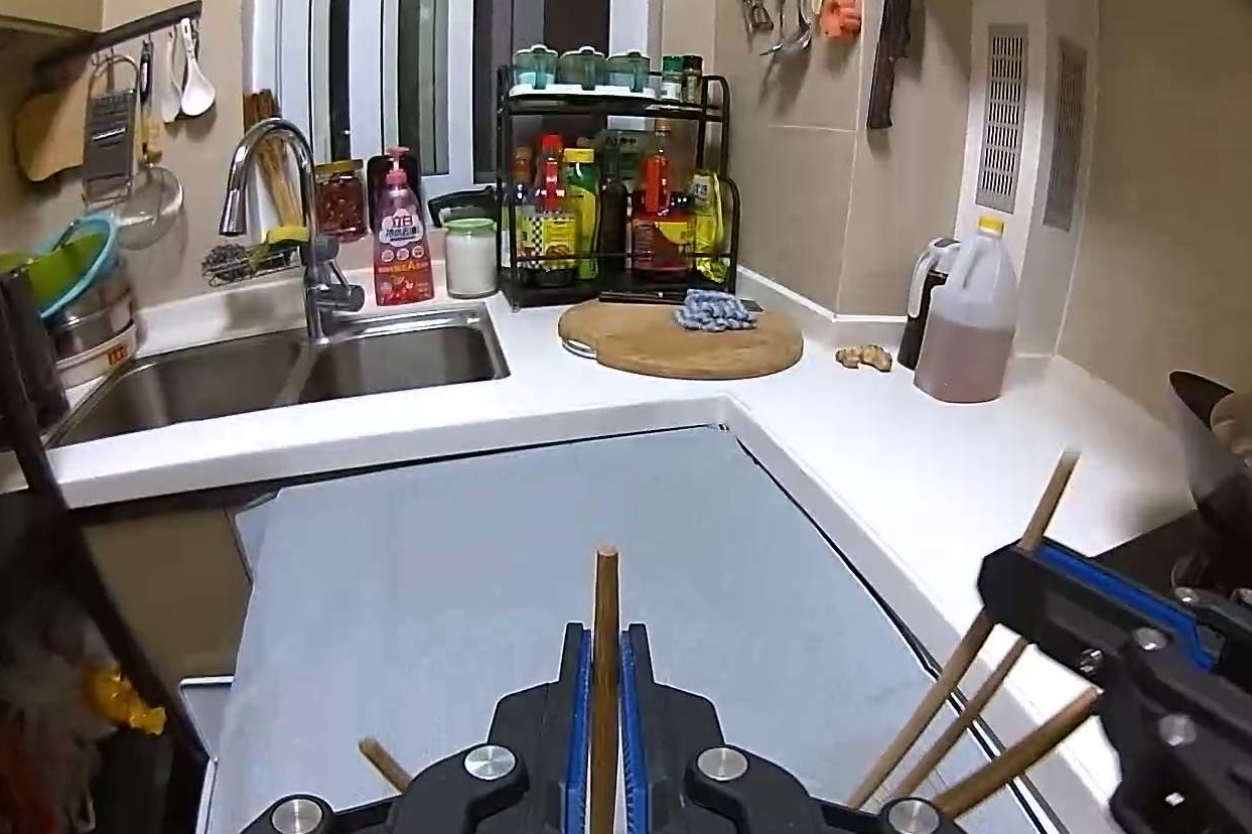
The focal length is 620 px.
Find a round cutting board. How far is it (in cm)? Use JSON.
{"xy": [632, 337], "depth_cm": 82.4}
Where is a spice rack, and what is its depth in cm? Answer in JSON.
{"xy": [614, 265], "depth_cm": 105.7}
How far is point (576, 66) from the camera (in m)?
0.850
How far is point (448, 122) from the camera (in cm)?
103.6
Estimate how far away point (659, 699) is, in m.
0.096
